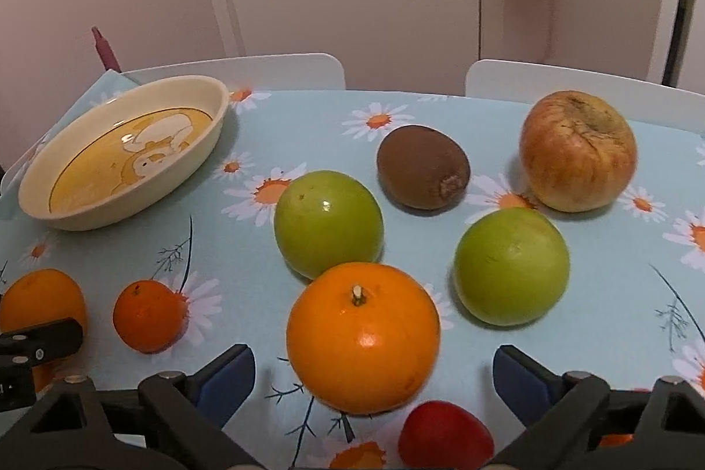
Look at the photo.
1. Is the sign of range_to(the kiwi) minus range_to(the red cherry tomato seen at column 440, row 434) negative or positive?
(a) negative
(b) positive
b
2. Suppose a cable pulls the red cherry tomato seen at column 440, row 434 and the kiwi toward the lens at the same speed. Does the red cherry tomato seen at column 440, row 434 arrive first?
(a) no
(b) yes
b
